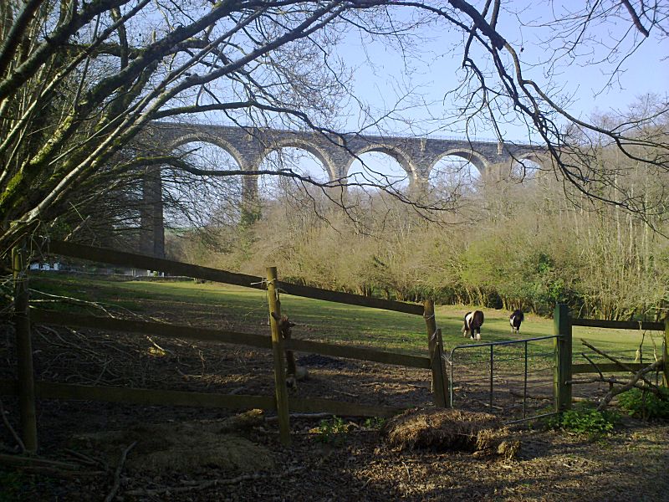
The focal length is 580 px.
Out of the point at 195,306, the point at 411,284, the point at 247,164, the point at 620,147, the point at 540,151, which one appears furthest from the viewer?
the point at 411,284

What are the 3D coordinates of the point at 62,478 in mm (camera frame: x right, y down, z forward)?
(-1611, 1348, 3420)

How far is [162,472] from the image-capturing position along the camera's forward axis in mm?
3713

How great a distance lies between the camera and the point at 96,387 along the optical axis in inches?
156

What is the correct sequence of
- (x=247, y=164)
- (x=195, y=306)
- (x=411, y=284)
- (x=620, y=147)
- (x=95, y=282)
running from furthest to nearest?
(x=411, y=284)
(x=95, y=282)
(x=195, y=306)
(x=247, y=164)
(x=620, y=147)

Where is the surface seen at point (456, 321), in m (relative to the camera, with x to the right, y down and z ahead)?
(4.97, 2.89, 23.62)

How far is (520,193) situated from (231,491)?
27.1 m

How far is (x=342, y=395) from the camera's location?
257 inches

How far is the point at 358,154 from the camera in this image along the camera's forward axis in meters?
8.05

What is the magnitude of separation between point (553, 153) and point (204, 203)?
19.0ft

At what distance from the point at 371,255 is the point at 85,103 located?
1054 inches

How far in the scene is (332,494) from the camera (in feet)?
12.6

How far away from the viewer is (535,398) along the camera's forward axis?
704cm

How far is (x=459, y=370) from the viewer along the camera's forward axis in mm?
9938

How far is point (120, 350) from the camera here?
518 centimetres

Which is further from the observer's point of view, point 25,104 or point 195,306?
point 195,306

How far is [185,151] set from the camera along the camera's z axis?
10.4m

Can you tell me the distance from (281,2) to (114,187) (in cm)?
350

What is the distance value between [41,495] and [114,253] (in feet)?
5.42

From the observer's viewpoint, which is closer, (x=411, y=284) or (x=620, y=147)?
(x=620, y=147)

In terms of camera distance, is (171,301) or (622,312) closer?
(171,301)

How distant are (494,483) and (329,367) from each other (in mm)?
4536

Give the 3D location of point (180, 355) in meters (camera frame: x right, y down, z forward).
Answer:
(-2.04, 1.38, 7.64)
